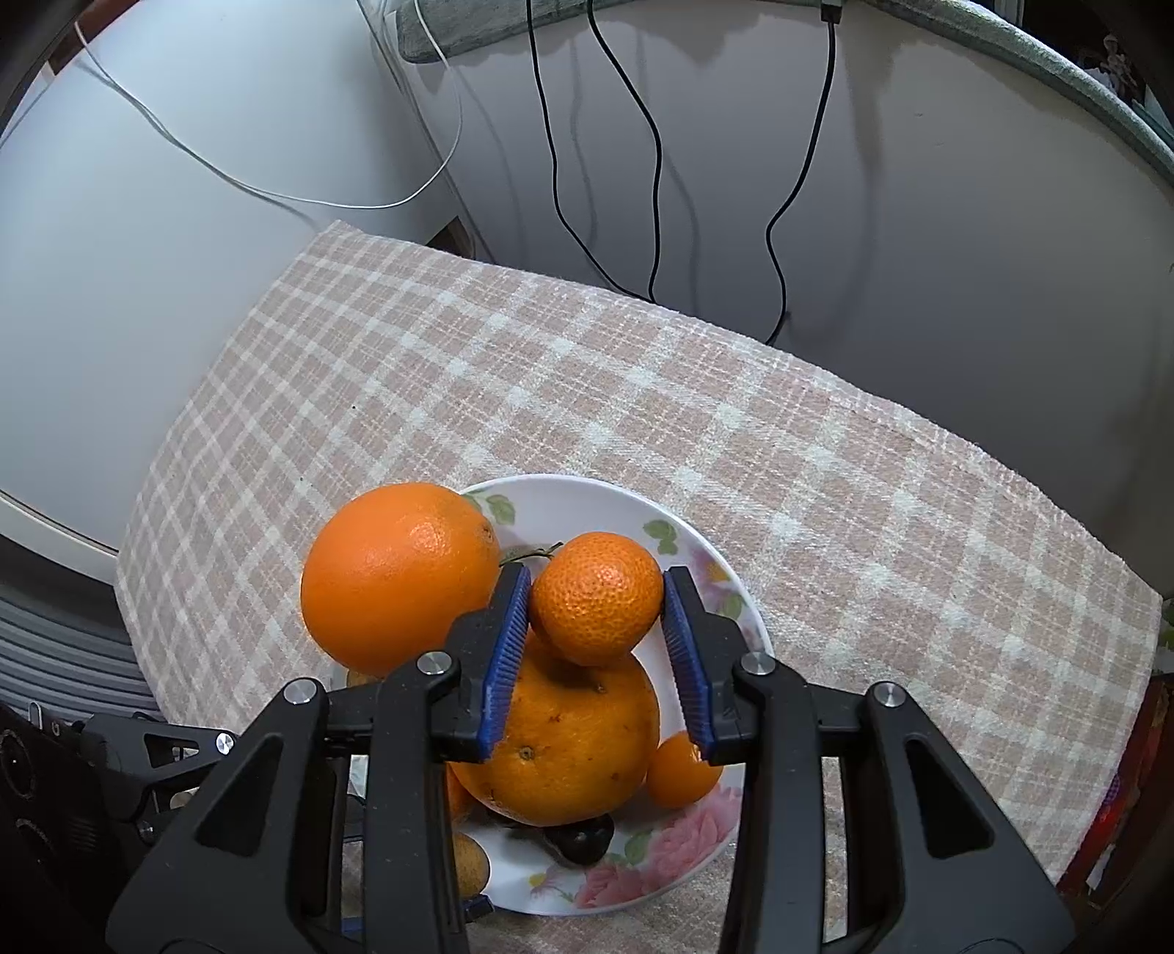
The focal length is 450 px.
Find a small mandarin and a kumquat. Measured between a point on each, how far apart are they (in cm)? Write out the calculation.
Small mandarin: pixel (595, 598), depth ≈ 10.5 cm
Kumquat: pixel (682, 771), depth ≈ 11.6 cm
Gap across the image ≈ 7.0 cm
Depth gap = 11.6 − 10.5 = 1.1 cm
Total distance = √(gap across the image² + depth gap²) = √(7.0² + 1.1²) = 7.1 cm
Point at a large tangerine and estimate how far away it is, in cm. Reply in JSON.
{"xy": [566, 740], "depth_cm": 10.8}
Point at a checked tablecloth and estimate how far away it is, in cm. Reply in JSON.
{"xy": [661, 410], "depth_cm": 21.6}
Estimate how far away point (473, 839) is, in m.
0.129
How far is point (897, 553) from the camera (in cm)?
16.5
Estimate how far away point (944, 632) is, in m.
0.144
